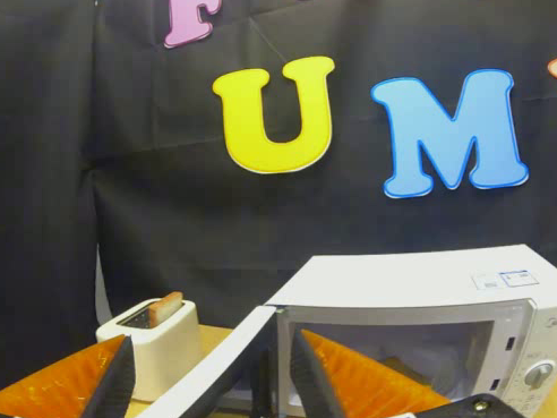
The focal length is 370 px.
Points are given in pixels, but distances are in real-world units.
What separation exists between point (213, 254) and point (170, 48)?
0.73 metres

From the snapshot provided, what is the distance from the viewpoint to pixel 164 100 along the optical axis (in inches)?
40.11

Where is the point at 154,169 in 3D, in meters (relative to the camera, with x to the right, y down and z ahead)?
(-0.358, -0.132, 1.029)

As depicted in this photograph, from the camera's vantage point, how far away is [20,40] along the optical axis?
0.77 metres

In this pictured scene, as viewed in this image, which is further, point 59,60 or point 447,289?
point 59,60

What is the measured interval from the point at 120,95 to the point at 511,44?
115.6 cm

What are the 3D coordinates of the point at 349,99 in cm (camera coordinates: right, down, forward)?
(17.7, -29.6, 84.3)

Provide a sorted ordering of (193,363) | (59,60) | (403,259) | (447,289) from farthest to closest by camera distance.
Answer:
(59,60), (193,363), (403,259), (447,289)

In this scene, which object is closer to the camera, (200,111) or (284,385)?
(284,385)

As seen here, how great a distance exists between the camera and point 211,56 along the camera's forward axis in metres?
0.97

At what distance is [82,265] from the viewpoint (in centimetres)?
101.2

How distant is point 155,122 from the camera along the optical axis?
102.7 cm

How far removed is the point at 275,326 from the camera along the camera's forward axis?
1.380 feet

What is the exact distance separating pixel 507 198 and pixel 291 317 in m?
0.61

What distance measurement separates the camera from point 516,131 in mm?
704

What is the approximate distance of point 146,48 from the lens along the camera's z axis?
103.7 centimetres

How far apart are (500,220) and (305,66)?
2.083 ft

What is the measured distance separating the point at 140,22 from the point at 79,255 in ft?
3.00

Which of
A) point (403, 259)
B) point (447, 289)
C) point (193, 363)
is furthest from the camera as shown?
point (193, 363)

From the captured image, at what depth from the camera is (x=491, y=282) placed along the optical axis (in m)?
0.41

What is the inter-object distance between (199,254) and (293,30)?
2.447ft

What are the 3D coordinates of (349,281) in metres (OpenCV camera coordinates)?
(0.102, 0.116, 0.508)

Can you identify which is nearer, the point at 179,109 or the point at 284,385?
the point at 284,385
